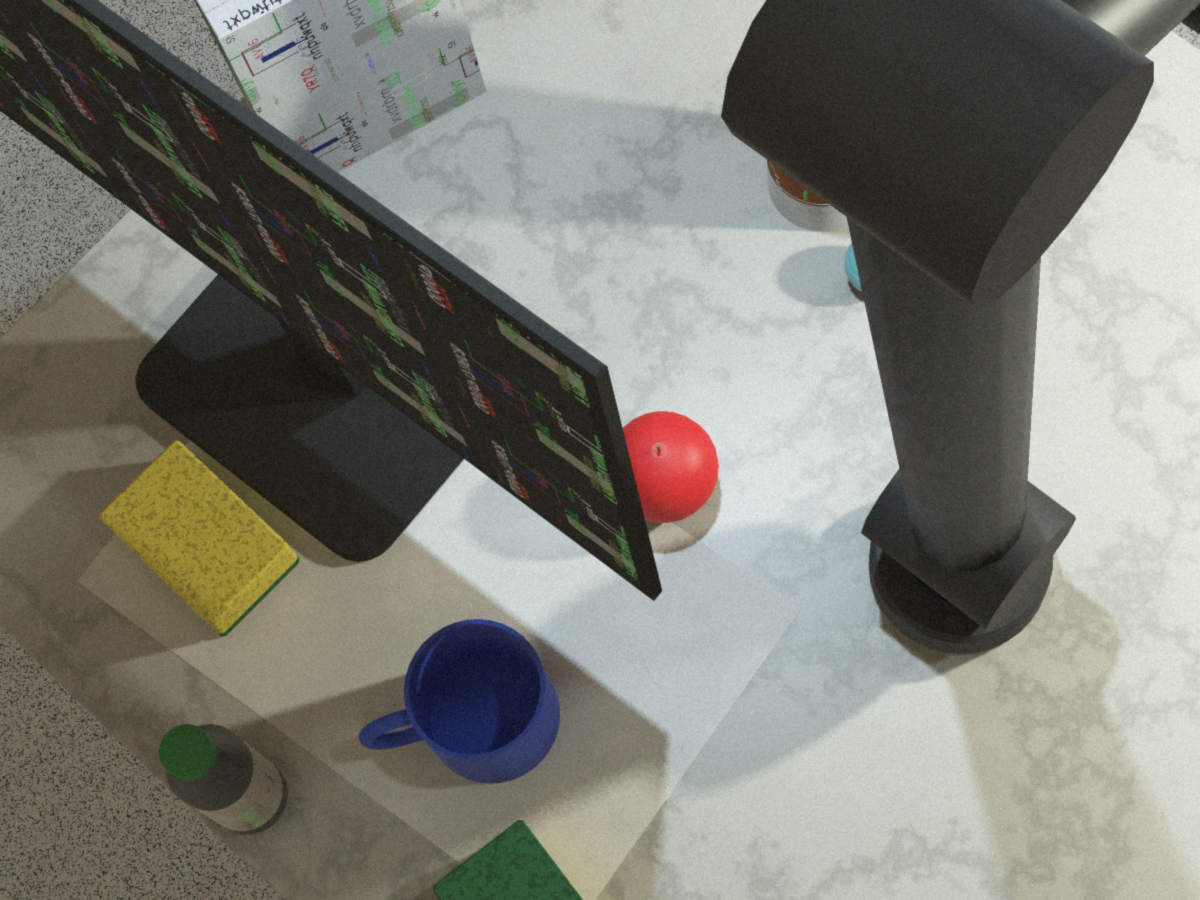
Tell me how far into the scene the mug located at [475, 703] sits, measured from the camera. 4.5 ft
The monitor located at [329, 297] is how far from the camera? 3.8 ft
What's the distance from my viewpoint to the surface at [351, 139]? 4.9 ft
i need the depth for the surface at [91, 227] 7.4 ft
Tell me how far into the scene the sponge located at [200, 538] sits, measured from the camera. 4.6 ft
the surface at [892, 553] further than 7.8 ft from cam no
